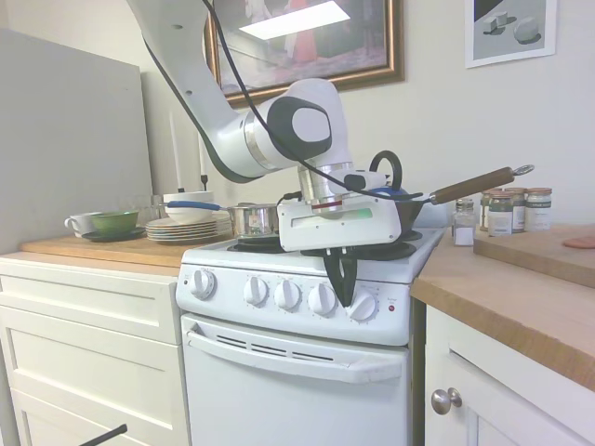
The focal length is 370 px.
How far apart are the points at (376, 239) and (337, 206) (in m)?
0.075
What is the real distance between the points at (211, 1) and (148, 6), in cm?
7.3
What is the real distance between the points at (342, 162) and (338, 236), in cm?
11.2
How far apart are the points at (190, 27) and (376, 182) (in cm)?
30.5
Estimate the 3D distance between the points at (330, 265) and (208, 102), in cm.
30.3
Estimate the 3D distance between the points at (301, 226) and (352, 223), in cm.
9.0
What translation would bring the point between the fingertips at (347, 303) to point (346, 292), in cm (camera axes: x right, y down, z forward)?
-0.3, -2.1, -1.4
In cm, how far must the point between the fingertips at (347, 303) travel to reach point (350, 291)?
2.8
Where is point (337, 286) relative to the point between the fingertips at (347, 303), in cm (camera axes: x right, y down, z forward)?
-1.7, -2.8, -0.7
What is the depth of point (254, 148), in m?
0.483
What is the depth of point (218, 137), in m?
0.526
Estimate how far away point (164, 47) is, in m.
0.444
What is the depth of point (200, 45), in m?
0.487
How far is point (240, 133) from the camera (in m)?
0.495
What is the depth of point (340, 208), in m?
0.554
